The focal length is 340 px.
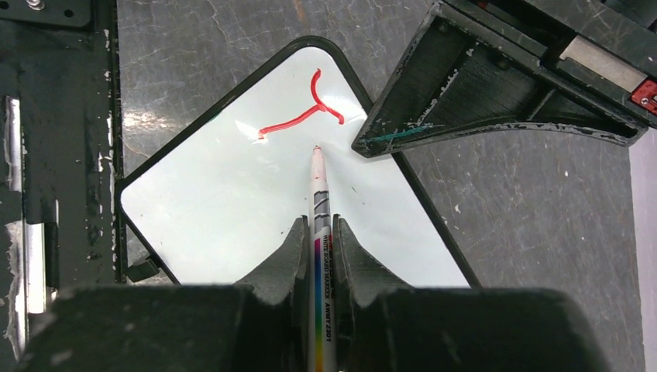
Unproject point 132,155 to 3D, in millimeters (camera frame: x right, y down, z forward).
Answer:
(-166, -27, 285)

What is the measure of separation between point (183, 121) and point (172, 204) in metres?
0.091

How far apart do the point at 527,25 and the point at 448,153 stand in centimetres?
28.0

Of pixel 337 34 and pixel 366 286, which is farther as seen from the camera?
pixel 337 34

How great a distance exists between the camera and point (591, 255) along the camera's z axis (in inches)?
19.17

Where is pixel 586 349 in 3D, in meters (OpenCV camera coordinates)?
(0.024, 0.015, 0.031)

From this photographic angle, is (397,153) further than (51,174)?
No

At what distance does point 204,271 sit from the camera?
0.860 ft

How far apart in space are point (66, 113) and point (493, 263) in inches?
18.70

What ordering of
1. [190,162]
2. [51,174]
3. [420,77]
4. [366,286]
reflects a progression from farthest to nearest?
1. [51,174]
2. [190,162]
3. [420,77]
4. [366,286]

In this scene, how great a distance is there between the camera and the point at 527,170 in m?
0.447

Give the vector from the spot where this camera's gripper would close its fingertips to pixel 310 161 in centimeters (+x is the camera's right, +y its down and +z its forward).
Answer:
(-0.8, -3.2, 5.4)

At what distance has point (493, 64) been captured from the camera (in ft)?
0.475

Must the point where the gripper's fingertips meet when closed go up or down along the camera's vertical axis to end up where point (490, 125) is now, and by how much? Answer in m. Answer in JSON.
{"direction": "up", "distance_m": 0.045}

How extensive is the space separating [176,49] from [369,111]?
0.703 ft

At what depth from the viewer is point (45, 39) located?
0.865 ft

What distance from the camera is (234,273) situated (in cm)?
25.4

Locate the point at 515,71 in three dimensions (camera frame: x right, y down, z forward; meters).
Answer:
(0.082, -0.050, 0.145)

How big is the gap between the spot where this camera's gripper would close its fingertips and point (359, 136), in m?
0.059

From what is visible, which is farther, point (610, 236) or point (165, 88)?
point (610, 236)

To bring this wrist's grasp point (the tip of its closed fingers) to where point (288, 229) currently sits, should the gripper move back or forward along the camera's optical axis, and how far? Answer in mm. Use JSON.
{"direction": "forward", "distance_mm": 76}

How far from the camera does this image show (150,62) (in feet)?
0.960

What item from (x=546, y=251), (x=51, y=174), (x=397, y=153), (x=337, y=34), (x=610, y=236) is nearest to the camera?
(x=397, y=153)

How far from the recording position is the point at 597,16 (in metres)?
0.113

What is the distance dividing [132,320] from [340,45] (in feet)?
1.205

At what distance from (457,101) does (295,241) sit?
105 mm

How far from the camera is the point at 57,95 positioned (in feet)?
0.873
